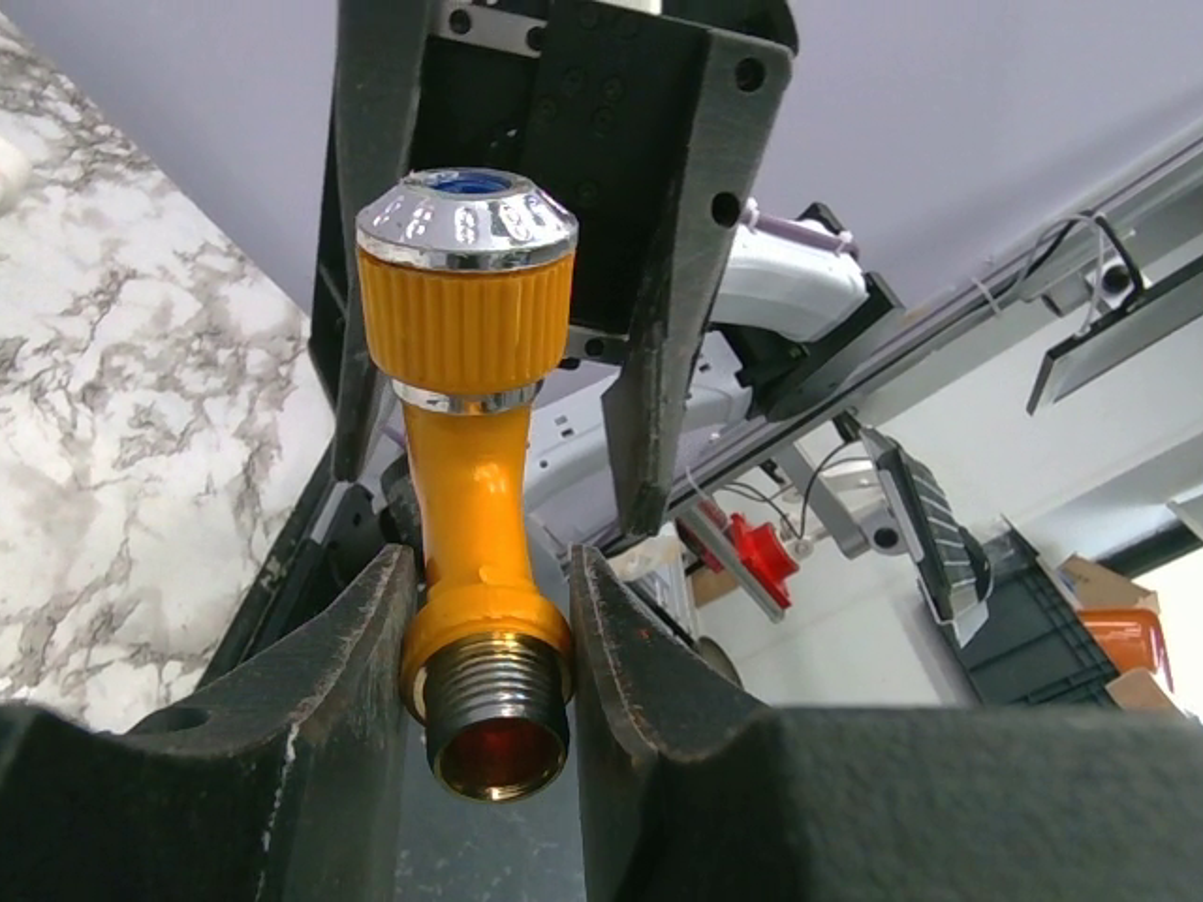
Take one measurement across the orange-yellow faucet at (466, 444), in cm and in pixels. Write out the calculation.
Actual size ≈ 10.2 cm
Edges: (466, 170), (466, 795)
Apparent size = 795 − 170 = 625 px
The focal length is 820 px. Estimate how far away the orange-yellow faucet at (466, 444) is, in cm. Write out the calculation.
Depth = focal length × actual size / apparent size = 820 × 10.2 / 625 = 13.4 cm
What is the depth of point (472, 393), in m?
0.14
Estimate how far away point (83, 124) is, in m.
0.68
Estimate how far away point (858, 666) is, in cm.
274.1
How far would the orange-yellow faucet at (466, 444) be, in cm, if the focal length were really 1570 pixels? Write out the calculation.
Depth = focal length × actual size / apparent size = 1570 × 10.2 / 625 = 25.6 cm
